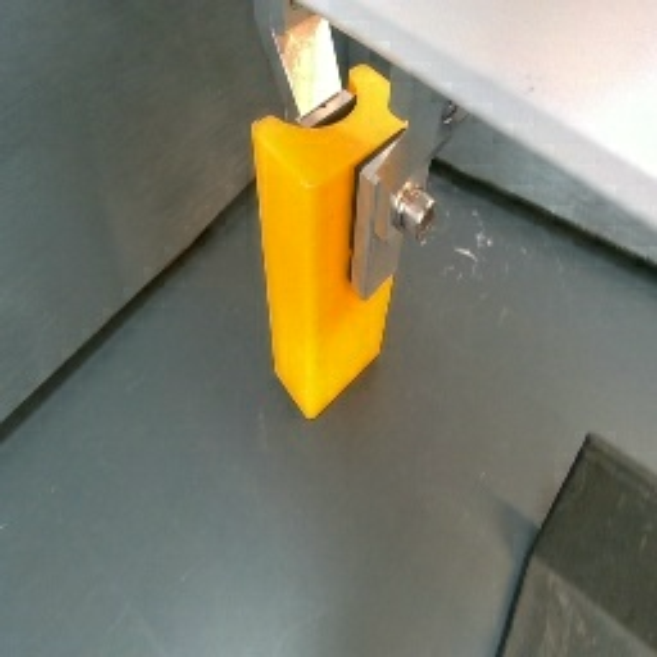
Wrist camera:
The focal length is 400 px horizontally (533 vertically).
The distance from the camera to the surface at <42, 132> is 7.6 in.
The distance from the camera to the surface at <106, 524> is 6.6 in.
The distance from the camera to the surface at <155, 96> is 8.8 in.
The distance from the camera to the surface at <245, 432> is 7.3 in.
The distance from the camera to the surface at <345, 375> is 7.5 in.
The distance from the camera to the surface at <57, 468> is 7.0 in.
